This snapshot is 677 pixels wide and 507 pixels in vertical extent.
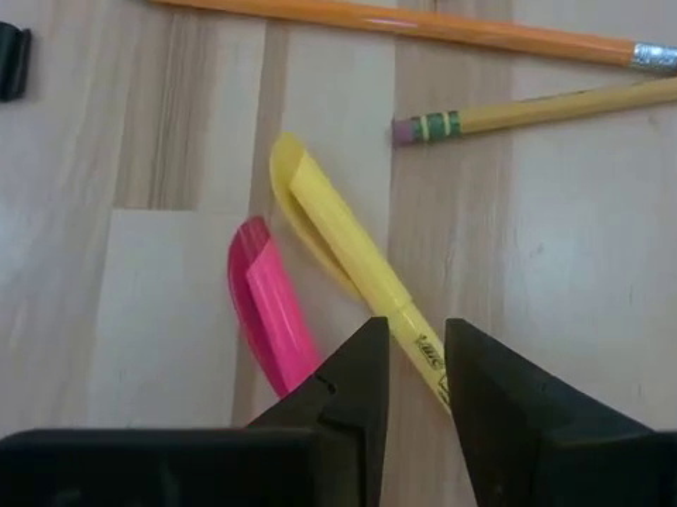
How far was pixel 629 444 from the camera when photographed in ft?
0.130

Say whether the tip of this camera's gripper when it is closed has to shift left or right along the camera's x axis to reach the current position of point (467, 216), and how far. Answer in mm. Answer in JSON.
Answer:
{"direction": "right", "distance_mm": 21}

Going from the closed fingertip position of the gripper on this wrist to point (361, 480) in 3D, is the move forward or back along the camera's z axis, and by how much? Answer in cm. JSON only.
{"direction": "back", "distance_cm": 4.8}

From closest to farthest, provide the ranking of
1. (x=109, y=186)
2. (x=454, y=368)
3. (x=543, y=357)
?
(x=454, y=368) < (x=543, y=357) < (x=109, y=186)

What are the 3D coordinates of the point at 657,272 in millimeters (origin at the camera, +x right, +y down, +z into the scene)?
(97, 6, 131)

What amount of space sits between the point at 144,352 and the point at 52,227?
0.050 meters

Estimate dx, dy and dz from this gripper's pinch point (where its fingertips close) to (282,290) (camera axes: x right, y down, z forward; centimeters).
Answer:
(-3.5, -0.8, 2.6)

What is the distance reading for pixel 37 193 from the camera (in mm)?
152

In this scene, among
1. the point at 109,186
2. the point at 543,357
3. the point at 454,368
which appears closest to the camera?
the point at 454,368

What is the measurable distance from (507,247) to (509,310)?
0.019 m

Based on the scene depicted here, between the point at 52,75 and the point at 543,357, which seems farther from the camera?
the point at 52,75

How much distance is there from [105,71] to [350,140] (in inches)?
3.37

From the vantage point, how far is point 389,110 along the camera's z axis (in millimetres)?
147

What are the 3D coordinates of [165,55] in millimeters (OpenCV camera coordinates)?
(-57, -66, 157)

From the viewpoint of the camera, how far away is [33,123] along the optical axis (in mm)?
157

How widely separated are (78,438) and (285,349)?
95mm

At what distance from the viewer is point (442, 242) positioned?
138 millimetres

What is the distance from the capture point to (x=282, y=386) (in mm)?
131

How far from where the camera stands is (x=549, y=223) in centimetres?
13.6

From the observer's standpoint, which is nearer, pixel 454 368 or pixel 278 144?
pixel 454 368

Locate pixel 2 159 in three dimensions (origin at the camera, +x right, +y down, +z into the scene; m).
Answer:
(-0.108, -0.030, 0.155)

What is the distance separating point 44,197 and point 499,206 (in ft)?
0.472

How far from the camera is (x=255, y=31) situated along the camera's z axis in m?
0.155

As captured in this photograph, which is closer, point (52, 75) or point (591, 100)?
point (591, 100)

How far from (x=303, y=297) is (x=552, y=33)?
116 millimetres

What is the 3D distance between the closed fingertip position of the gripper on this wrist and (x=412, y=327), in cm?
2.1

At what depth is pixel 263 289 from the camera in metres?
0.134
